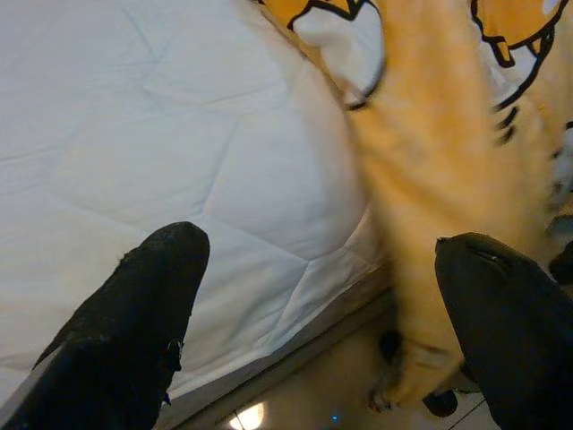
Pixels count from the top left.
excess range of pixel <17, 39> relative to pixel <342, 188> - 5 cm
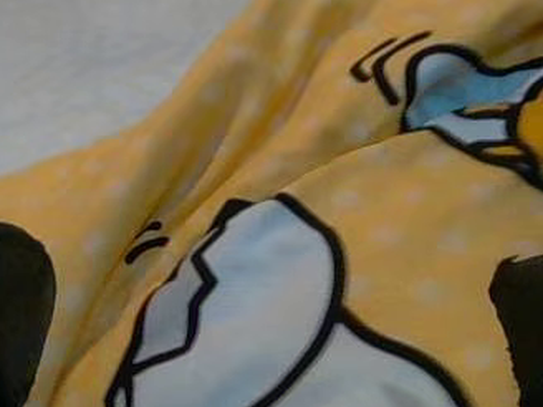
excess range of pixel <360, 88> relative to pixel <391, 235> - 4 cm
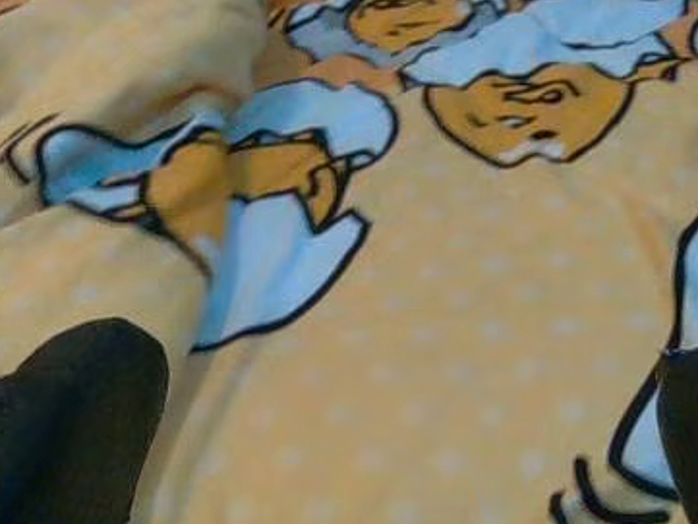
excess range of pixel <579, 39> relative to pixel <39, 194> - 20 cm
